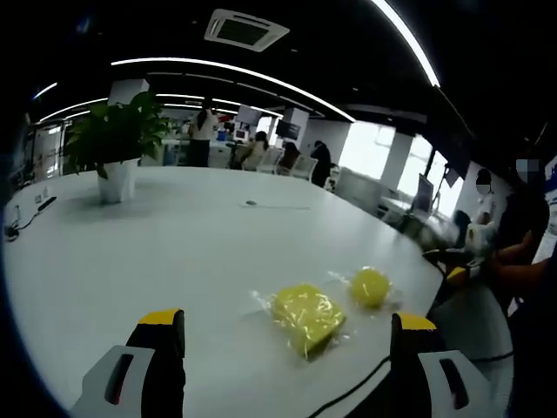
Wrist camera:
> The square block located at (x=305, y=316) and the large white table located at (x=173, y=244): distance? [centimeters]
27.0 centimeters
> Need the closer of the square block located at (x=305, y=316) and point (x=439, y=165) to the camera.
The square block located at (x=305, y=316)
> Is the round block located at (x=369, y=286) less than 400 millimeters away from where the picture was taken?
Yes
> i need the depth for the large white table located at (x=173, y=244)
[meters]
0.303 meters
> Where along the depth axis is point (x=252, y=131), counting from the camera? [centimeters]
311.4 centimeters
